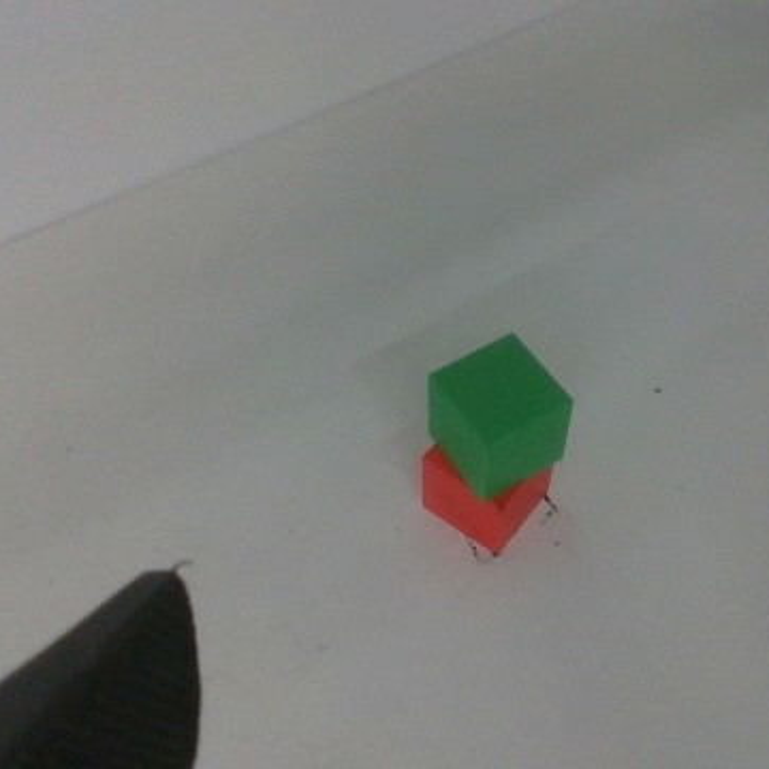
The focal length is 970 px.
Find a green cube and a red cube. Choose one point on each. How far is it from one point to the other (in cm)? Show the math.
Green cube: at (498, 402), depth ≈ 45.1 cm
Red cube: at (490, 520), depth ≈ 49.9 cm
Gap in the image plane ≈ 6.2 cm
Depth gap = 49.9 − 45.1 = 4.8 cm
Distance = √(gap in the image plane² + depth gap²) = √(6.2² + 4.8²) = 7.8 cm
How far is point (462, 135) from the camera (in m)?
0.747
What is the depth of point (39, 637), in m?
0.489
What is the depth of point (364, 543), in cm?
52.4
